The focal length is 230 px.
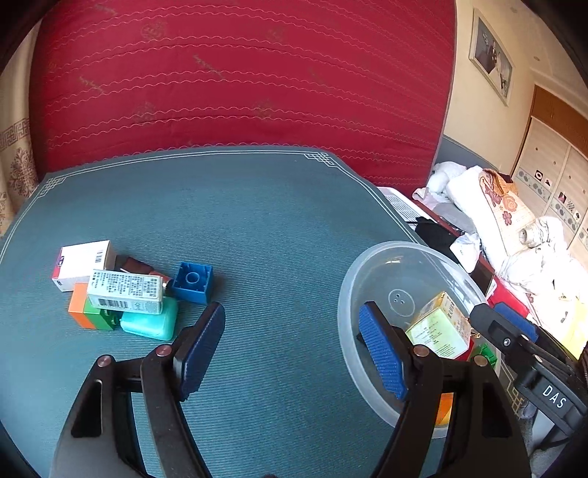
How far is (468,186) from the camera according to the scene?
33.41 inches

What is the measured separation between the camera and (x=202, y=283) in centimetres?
19.0

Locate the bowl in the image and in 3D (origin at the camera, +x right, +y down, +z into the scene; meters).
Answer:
[386, 272], at (0.113, 0.031, 0.245)

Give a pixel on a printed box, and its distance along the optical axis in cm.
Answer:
(125,292), 13.3 cm

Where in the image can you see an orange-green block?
[86, 312]

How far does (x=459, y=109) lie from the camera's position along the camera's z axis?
3.484 feet

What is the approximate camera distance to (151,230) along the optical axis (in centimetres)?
24.3

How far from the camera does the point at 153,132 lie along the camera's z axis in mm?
430

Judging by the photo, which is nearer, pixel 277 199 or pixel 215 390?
pixel 215 390

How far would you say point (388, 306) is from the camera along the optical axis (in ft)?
0.722

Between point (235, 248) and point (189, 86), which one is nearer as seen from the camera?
point (235, 248)

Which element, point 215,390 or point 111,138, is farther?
point 111,138

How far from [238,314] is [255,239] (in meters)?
0.102

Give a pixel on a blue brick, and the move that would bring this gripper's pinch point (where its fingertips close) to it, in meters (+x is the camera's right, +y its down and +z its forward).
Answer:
[193,282], offset (-0.088, -0.001, 0.062)

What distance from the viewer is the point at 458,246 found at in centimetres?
46.7

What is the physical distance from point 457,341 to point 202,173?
1.394 ft

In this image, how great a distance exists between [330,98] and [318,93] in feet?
0.151

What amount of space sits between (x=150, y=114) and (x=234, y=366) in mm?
561

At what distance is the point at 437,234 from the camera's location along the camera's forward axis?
53.6 centimetres

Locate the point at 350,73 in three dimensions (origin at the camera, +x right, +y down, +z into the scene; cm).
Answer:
(19.0, -53.5, 53.2)

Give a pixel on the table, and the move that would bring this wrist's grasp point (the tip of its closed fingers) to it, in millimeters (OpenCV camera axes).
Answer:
(275, 221), offset (-18, -68, 170)

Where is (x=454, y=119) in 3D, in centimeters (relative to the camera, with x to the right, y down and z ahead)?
(117.7, -90.2, 110.1)

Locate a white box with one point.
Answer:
(82, 263)
